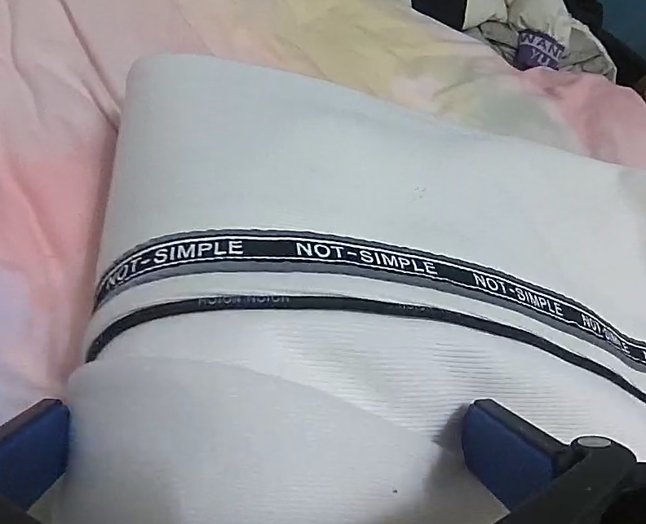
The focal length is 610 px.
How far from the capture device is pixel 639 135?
0.611 metres

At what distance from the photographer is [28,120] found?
22.6 centimetres

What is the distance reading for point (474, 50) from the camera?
1.973 feet

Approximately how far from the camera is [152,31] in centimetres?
31.7

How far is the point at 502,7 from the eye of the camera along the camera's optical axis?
3.580ft

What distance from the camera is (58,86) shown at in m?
0.250

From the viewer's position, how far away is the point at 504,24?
1.091 m

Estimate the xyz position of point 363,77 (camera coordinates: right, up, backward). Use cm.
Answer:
(3.2, 14.0, -44.6)

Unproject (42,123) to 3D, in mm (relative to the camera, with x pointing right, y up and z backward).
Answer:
(-116, 58, -230)

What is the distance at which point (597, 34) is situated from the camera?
127.5 centimetres

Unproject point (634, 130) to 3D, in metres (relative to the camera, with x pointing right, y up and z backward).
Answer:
(0.356, 0.146, -0.616)

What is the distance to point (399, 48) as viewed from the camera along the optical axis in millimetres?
515

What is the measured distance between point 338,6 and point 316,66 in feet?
0.435
